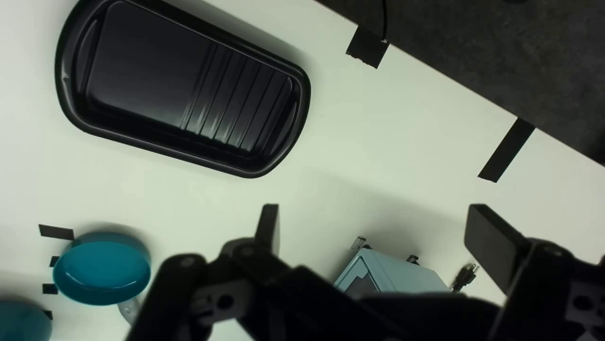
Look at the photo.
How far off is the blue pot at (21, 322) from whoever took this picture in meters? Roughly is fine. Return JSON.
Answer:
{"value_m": 0.45}
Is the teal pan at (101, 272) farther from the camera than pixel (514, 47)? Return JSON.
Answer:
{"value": false}
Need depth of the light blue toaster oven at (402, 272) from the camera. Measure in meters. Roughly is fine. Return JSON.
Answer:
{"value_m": 0.58}
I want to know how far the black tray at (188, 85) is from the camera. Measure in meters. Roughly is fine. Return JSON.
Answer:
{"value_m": 0.40}
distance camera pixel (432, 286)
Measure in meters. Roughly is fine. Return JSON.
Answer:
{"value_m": 0.59}
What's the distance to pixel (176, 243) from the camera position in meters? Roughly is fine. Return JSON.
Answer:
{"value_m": 0.50}
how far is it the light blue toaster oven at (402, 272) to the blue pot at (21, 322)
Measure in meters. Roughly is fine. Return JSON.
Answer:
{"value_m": 0.55}
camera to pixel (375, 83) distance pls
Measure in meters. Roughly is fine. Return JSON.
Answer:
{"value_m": 0.46}
